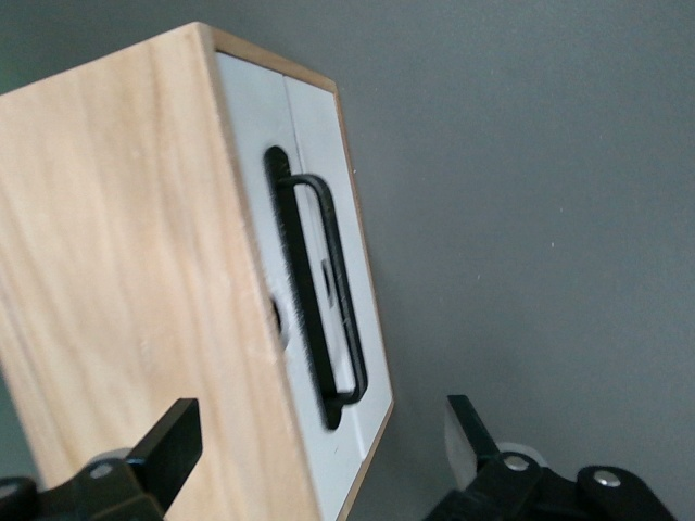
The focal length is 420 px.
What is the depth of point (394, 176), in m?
0.418
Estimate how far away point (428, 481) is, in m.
0.490
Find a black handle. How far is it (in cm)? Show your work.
Position in the image: (283, 183)
Endpoints: (297, 174), (350, 404)
Size in pixels = √((350 - 297)² + (404 - 174)²) = 236 px
Actual size ≈ 16.7 cm
Depth = focal length · actual size / size in pixels = 420 · 16.7 / 236 = 29.7 cm
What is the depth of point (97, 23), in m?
0.487
